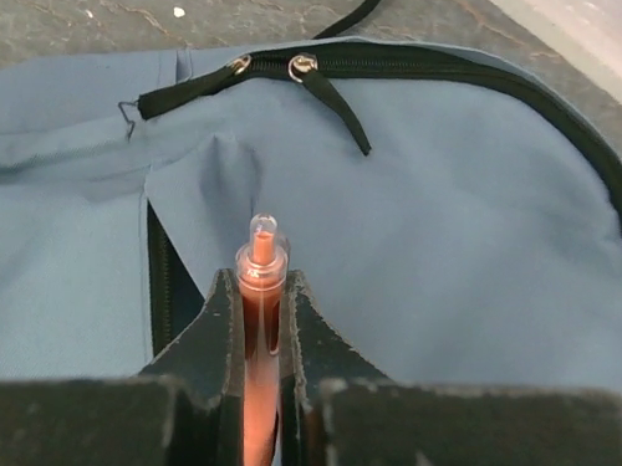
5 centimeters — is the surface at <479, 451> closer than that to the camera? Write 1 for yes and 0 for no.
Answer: 1
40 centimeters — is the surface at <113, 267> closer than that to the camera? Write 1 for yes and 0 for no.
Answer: 1
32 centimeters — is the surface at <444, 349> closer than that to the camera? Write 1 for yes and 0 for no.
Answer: 1
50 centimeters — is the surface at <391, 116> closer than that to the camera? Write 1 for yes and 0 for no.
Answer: 1
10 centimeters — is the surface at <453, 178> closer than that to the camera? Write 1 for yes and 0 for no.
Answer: 0
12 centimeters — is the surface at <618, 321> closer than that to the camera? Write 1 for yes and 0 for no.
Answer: 0
